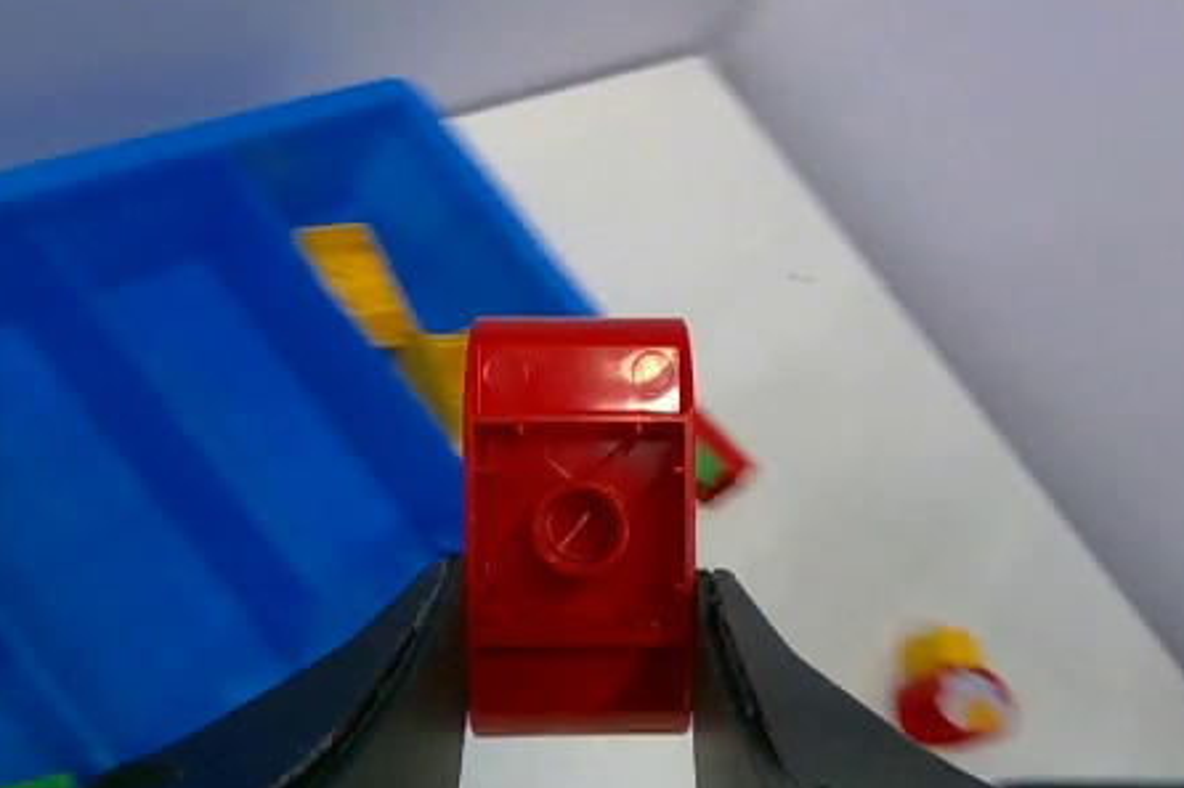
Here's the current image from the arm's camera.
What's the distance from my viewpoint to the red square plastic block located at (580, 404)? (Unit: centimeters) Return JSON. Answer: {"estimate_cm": 13.9}
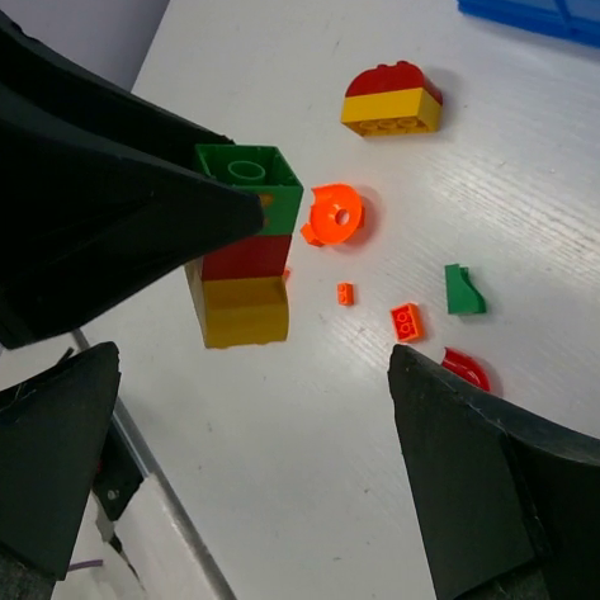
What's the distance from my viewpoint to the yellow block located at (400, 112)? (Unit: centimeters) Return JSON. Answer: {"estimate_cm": 33.8}
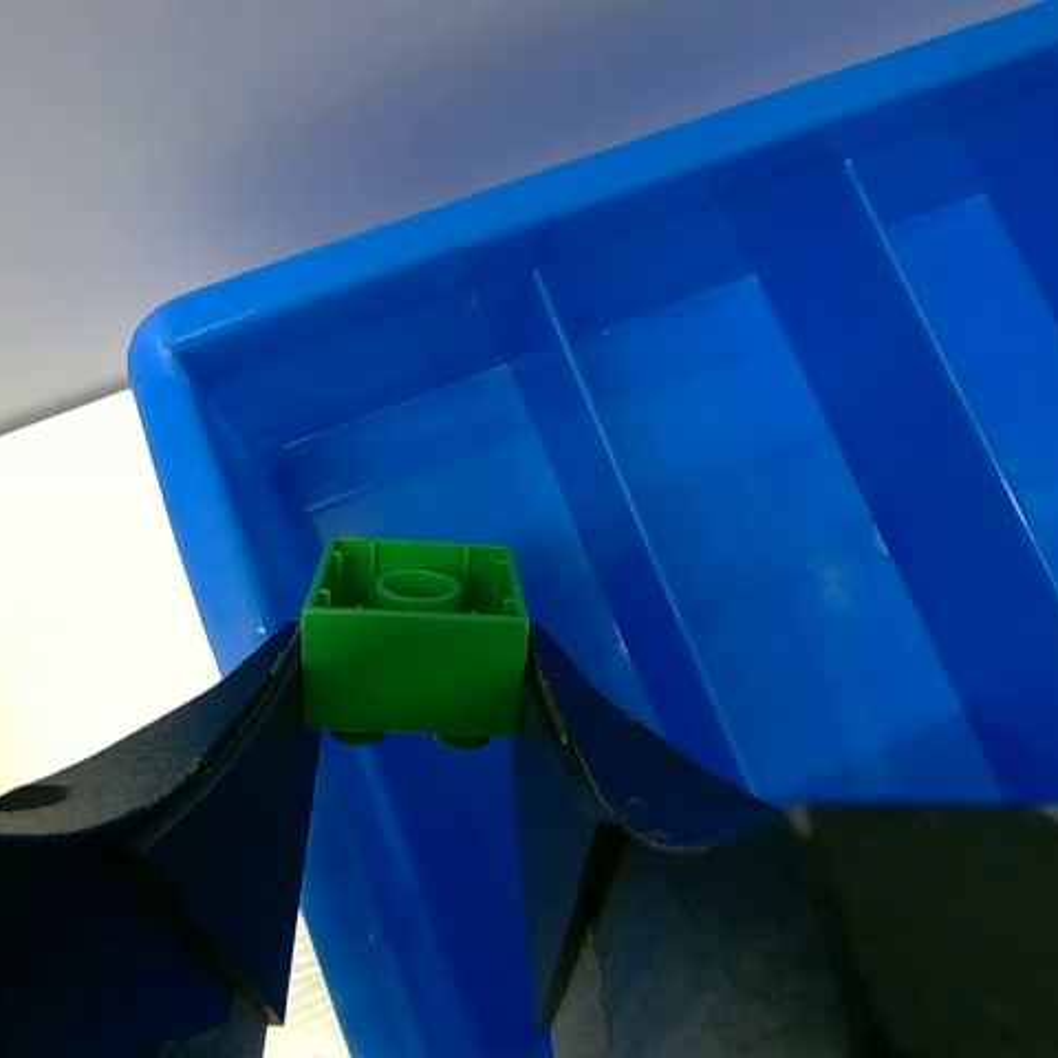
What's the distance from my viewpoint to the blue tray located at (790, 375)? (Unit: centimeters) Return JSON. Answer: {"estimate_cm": 25.9}
